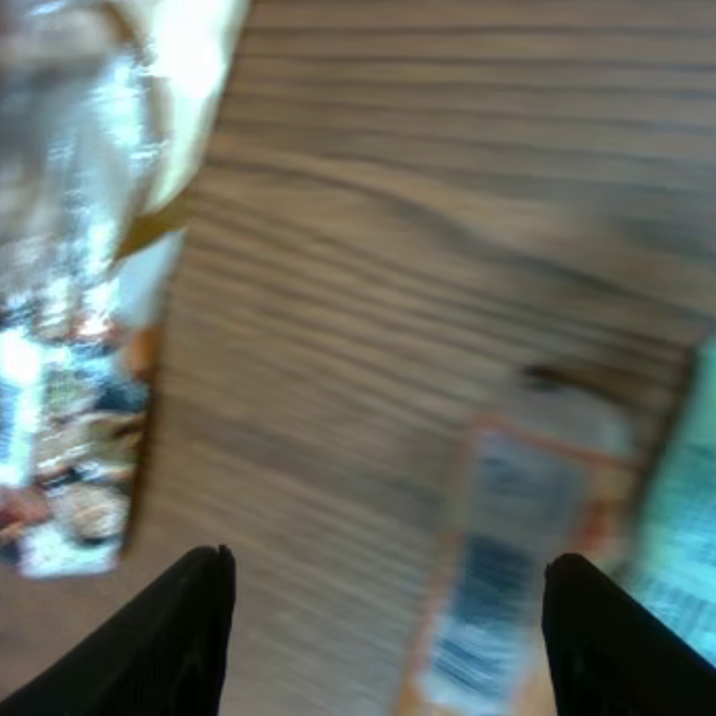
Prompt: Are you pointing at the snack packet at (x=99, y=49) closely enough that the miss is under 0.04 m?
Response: No.

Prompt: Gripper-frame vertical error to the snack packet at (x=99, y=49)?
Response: Up 0.067 m.

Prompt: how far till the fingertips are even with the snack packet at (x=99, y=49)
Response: 0.113 m.

